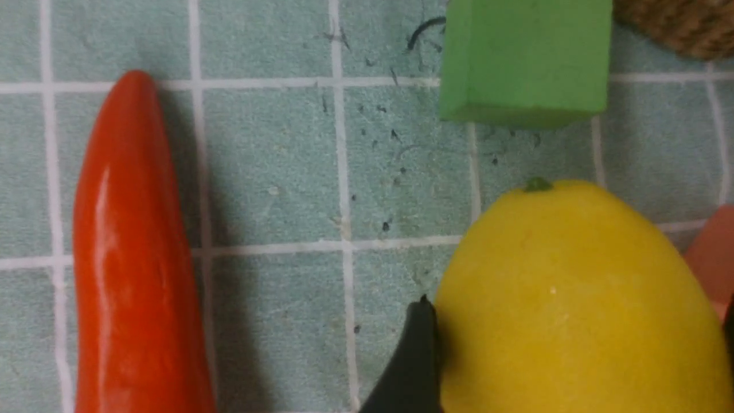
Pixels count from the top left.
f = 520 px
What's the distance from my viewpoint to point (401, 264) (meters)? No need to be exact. Its depth is about 0.16 m.
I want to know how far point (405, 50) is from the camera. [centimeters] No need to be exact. Looks like 16 cm.
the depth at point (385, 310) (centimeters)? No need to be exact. 16 cm from the camera.
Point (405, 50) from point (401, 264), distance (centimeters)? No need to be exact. 7 cm
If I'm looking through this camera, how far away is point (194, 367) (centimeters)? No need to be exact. Around 13 cm.
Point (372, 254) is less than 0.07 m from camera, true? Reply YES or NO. NO.
